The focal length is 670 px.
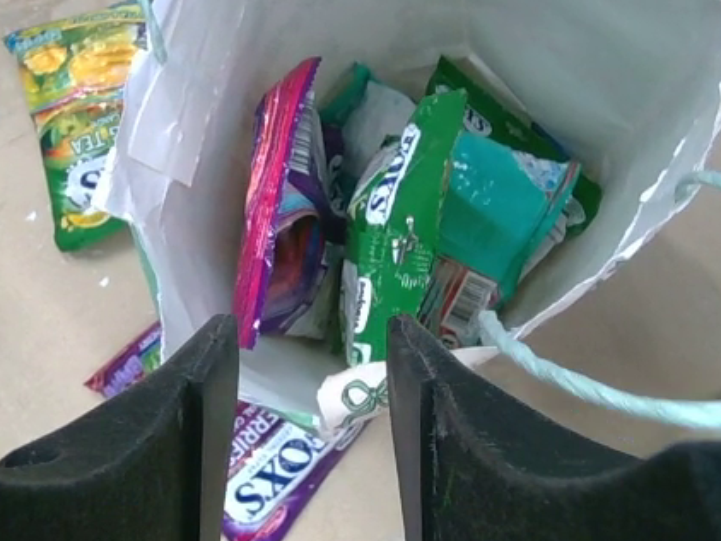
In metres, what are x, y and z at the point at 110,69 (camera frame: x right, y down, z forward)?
(-0.168, -0.135, 0.434)

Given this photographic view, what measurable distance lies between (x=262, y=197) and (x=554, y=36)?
0.574 ft

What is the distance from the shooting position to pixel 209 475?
0.347 feet

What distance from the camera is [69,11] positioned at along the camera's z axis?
1.555 feet

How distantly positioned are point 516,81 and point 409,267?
0.194 meters

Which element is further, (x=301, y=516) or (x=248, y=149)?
(x=301, y=516)

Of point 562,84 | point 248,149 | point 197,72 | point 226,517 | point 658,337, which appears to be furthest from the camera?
point 658,337

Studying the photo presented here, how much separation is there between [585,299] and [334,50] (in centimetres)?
24.1

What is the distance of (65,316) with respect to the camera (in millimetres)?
447

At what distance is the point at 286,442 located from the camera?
411mm

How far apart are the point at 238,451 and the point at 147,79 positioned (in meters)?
0.256

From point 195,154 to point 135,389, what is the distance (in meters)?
0.157

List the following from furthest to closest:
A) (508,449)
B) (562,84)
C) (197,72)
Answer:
(562,84), (197,72), (508,449)

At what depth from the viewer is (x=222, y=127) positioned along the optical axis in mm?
261

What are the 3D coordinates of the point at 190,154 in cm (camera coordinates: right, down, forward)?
(-6.2, -4.2, 23.8)

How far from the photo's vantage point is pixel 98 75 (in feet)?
1.423

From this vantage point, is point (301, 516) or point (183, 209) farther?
point (301, 516)

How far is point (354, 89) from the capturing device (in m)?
0.363

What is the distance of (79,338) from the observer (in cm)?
44.5

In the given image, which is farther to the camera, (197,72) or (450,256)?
(450,256)

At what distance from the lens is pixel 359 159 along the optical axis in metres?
0.347

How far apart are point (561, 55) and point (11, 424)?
0.409 m

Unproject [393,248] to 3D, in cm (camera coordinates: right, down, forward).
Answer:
(1.2, -0.9, 25.8)
